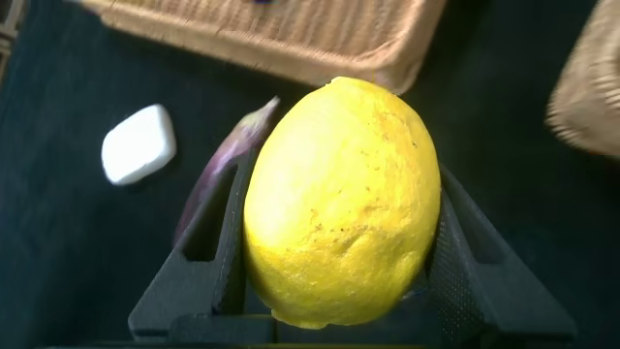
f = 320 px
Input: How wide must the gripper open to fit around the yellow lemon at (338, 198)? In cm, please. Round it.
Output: 6 cm
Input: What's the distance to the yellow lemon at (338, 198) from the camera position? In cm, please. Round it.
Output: 9 cm
